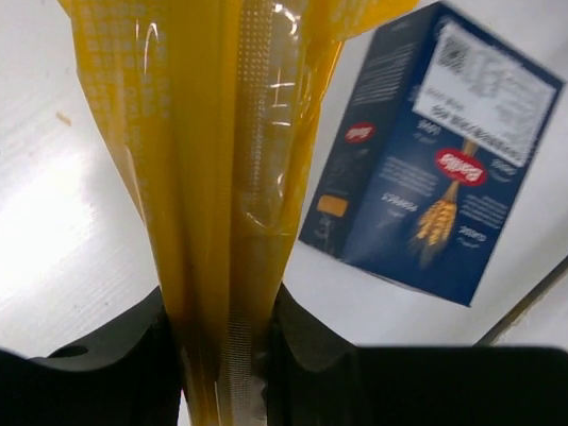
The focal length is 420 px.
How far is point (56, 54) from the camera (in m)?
0.30
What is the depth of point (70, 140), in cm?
30.7
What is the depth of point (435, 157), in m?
0.30
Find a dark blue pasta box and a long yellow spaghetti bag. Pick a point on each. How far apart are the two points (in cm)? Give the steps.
Dark blue pasta box: at (449, 108), depth ≈ 30.1 cm
Long yellow spaghetti bag: at (205, 61), depth ≈ 6.1 cm
Difference in the image plane ≈ 16.6 cm
Depth difference = 30.1 − 6.1 = 24.0 cm
Straight-line distance = √(difference in the image plane² + depth difference²) = √(16.6² + 24.0²) = 29.2 cm
